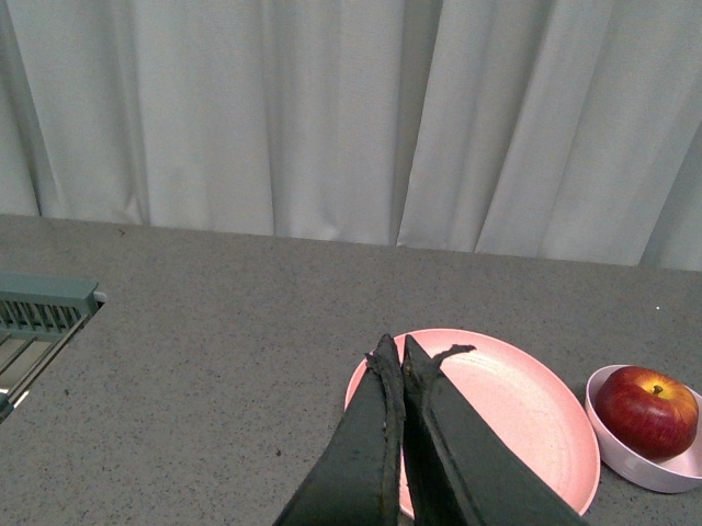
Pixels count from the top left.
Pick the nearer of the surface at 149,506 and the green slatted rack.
The surface at 149,506.
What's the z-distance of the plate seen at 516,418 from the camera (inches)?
Approx. 16.9 in.
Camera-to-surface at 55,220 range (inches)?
Approx. 28.5 in.
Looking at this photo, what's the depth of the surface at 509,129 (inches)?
Approx. 23.9 in.
